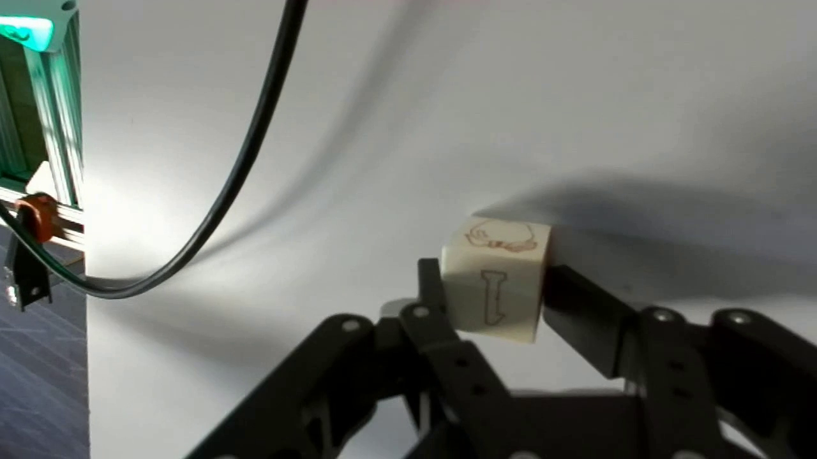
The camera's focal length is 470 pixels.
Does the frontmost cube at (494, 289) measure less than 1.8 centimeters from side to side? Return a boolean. false
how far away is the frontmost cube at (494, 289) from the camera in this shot Its depth is about 14.3 centimeters.
